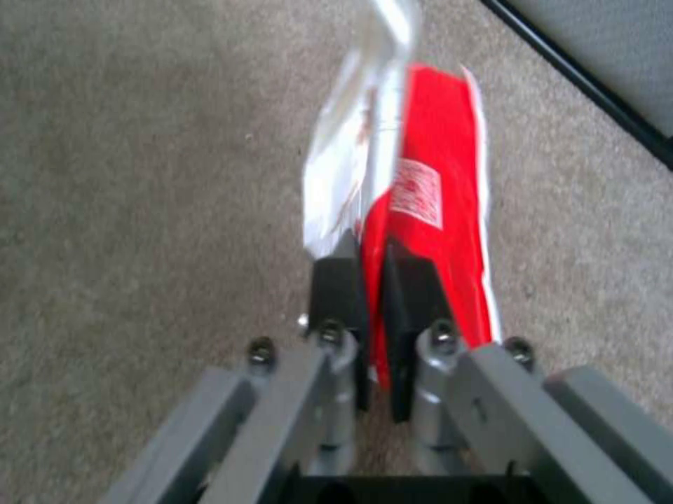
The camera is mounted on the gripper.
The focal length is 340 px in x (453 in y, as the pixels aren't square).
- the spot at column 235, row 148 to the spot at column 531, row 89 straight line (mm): 227
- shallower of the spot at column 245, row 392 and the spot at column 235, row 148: spot at column 245, row 392
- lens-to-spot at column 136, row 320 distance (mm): 133
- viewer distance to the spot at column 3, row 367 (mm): 117
